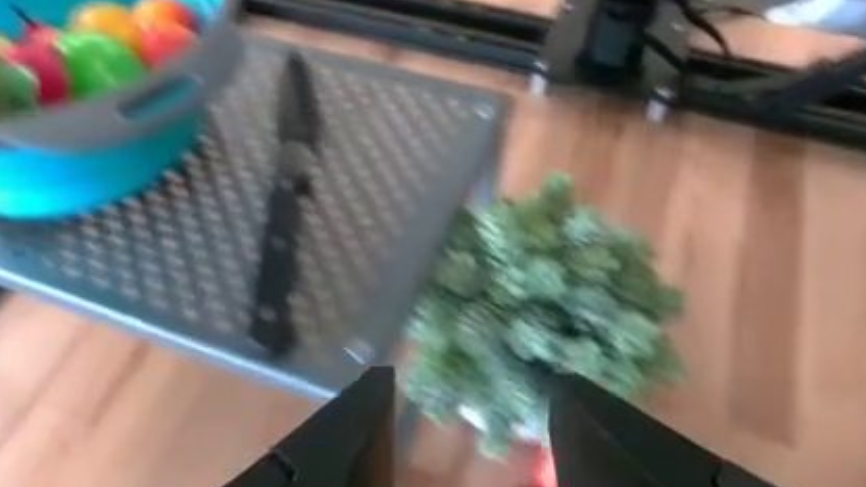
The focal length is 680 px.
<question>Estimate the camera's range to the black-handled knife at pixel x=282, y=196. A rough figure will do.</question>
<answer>13 in.</answer>
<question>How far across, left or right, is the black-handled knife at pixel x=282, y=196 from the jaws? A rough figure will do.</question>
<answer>Left 3 in.</answer>
